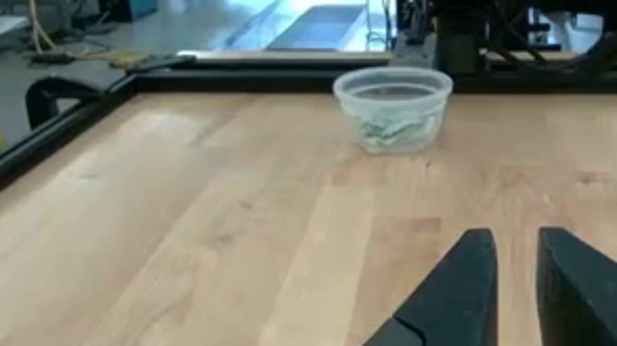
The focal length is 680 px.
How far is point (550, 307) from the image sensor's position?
0.301 ft

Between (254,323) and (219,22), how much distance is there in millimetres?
4152

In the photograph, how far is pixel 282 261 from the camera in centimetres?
45.3

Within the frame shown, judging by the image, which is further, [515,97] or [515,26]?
[515,26]

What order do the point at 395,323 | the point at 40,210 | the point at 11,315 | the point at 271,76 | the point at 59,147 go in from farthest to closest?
1. the point at 271,76
2. the point at 59,147
3. the point at 40,210
4. the point at 11,315
5. the point at 395,323

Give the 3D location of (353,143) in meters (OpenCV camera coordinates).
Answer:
(0.043, -0.027, 0.621)

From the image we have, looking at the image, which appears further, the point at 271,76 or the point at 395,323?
the point at 271,76

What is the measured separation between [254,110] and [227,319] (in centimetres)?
34.9

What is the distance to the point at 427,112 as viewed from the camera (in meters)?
0.569

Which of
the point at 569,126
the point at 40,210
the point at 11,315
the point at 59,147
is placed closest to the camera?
the point at 11,315

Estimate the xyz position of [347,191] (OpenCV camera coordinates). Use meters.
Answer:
(0.032, 0.014, 0.533)

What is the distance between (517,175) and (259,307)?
24.1 centimetres

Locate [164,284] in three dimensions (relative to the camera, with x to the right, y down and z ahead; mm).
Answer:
(-84, 67, 443)

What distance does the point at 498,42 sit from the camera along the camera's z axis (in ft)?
2.386

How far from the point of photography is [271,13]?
4.461 m

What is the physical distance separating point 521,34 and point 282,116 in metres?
0.291

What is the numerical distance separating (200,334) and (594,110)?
0.450 m

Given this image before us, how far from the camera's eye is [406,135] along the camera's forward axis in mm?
580

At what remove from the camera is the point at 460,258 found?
0.303 ft

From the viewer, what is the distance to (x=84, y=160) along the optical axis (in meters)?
0.636

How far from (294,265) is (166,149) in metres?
0.240

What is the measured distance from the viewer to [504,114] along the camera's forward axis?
0.657 metres

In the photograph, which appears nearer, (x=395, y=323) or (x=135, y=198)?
(x=395, y=323)
